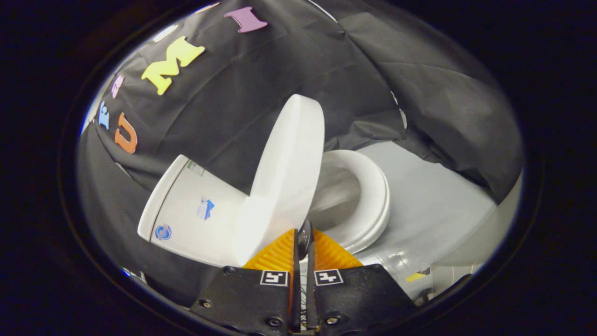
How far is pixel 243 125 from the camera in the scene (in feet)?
2.65

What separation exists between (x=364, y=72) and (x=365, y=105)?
25.6 centimetres

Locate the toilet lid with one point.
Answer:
[286, 173]

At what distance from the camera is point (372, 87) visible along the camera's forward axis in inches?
25.91

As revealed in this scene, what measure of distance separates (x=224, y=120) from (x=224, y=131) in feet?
0.28

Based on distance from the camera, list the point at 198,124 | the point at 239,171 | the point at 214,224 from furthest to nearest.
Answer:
1. the point at 239,171
2. the point at 198,124
3. the point at 214,224

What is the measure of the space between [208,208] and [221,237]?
0.11 meters

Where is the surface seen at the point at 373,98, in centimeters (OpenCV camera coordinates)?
(41.9, -49.1, 72.0)

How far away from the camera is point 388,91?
0.64 metres

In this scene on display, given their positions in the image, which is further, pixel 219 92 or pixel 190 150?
pixel 190 150

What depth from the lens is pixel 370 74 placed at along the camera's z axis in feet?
1.89

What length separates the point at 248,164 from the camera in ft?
3.41

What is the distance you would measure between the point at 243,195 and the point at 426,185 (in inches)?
32.38

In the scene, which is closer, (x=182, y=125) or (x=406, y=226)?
(x=406, y=226)

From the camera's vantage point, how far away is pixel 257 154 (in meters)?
0.99

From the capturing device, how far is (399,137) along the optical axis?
0.81m

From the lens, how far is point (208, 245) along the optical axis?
0.31 metres

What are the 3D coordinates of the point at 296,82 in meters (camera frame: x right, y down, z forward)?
(-0.032, -0.549, 0.683)
